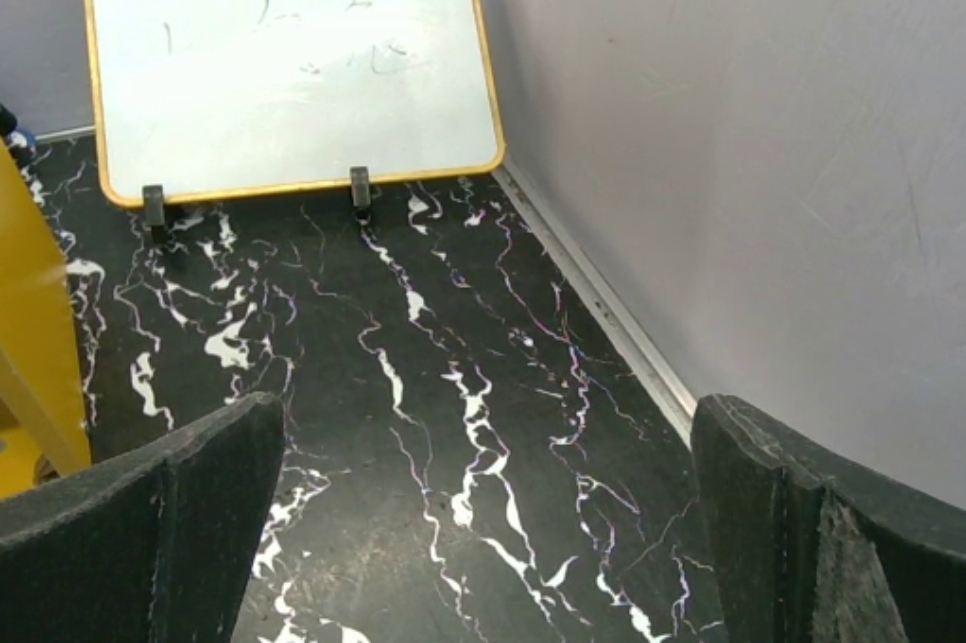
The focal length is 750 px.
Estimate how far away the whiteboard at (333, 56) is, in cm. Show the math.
Real size ≈ 29.4 cm
Opposite edges: (94, 77), (484, 44)
Apparent size = √((484 - 94)² + (77 - 44)²) = 391 px
Distance = focal length · real size / apparent size = 750 · 29.4 / 391 = 56.4 cm
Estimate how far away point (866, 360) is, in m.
0.355
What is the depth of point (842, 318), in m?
0.361
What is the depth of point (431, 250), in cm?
55.5
